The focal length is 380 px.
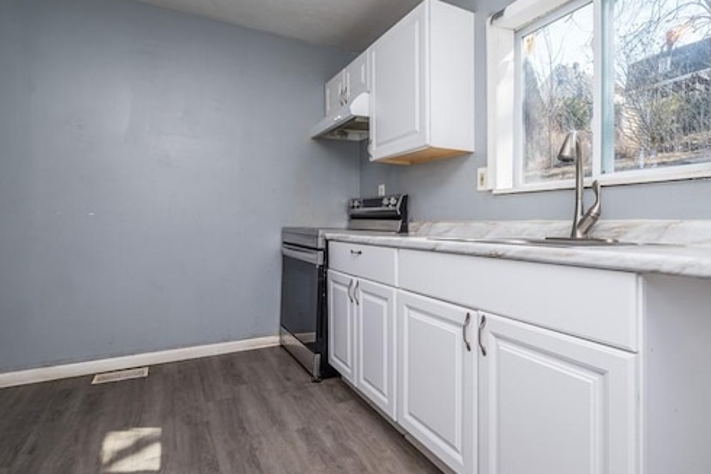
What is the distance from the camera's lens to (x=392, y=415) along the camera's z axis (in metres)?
1.63

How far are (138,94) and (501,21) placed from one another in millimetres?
2232

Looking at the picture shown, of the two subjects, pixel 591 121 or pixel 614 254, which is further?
pixel 591 121

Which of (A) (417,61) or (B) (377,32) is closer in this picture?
(A) (417,61)

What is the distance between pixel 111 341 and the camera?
8.17 feet

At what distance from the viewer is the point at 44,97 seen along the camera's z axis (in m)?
2.28

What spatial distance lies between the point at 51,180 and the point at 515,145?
2.66 meters

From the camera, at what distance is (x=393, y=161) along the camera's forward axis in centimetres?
245

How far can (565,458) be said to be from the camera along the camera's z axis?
0.95 m

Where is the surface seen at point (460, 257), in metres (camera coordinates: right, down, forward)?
(0.35, 0.06, 1.26)

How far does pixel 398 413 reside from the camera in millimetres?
1592

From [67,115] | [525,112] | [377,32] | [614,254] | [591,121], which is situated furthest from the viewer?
[377,32]

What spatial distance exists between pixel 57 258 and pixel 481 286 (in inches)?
97.5

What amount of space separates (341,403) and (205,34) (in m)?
2.58

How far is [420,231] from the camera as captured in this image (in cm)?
237

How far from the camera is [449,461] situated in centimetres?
131

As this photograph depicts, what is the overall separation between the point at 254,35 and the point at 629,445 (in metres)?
3.10

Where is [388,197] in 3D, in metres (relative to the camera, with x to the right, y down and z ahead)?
(0.22, -0.27, 2.54)

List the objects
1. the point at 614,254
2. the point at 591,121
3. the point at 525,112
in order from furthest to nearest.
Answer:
the point at 525,112
the point at 591,121
the point at 614,254

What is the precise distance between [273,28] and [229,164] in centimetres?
107

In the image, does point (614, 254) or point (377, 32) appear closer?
point (614, 254)

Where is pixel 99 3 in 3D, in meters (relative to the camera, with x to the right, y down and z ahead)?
(-1.61, -1.48, 2.39)

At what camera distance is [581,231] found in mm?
1335
